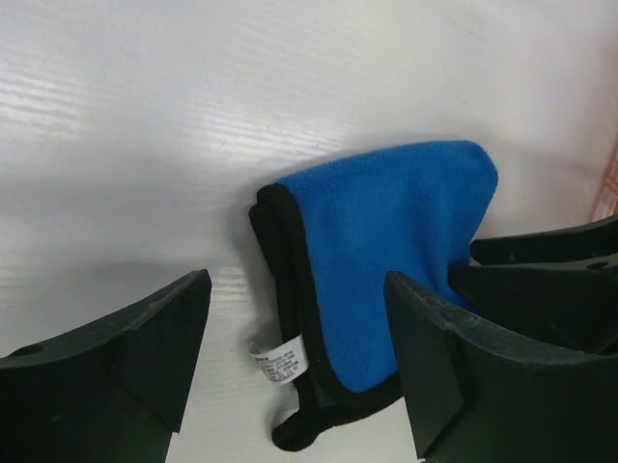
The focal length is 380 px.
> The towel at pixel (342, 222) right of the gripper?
Yes
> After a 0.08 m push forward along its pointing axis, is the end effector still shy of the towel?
No
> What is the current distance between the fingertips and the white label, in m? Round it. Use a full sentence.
Right now, the white label is 0.06 m from the gripper tips.
